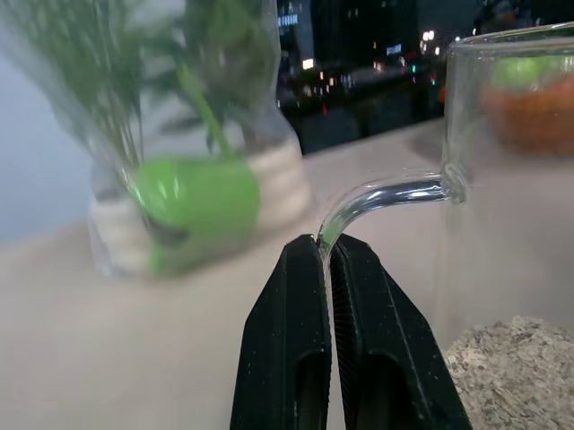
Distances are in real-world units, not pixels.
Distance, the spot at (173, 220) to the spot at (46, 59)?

125 mm

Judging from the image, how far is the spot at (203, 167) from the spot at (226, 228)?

49 mm

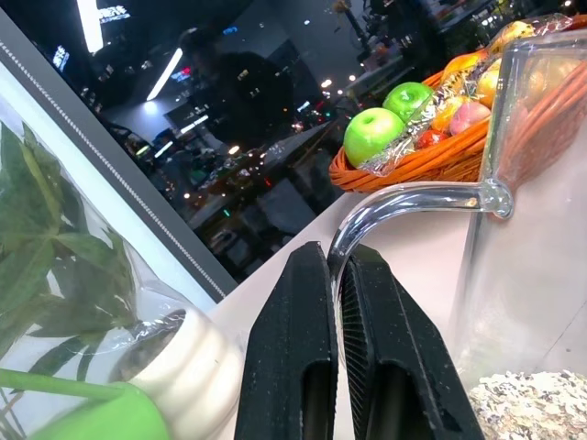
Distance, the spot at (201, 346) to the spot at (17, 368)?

108 mm

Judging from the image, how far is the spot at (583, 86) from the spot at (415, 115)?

246 mm

